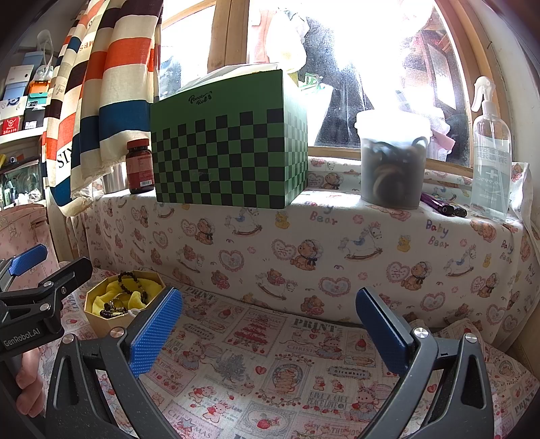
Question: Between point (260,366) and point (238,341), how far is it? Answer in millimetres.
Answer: 44 millimetres.

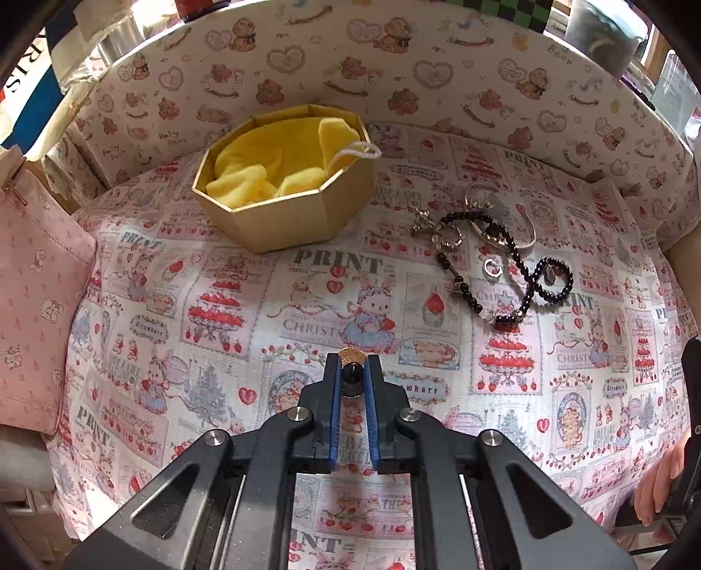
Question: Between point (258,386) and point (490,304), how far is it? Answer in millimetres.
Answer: 145 millimetres.

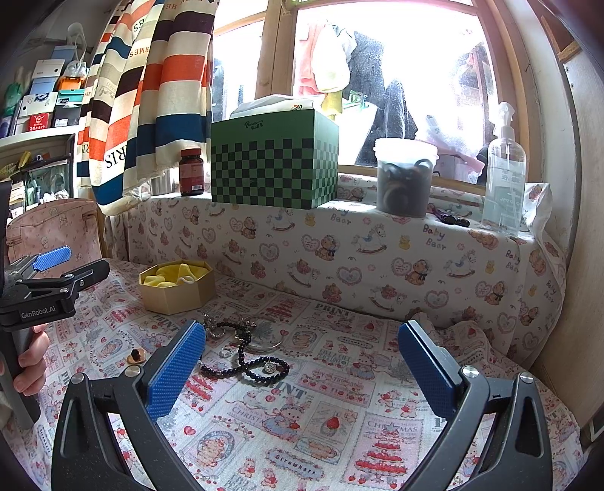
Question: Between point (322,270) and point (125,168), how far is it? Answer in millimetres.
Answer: 466 millimetres.

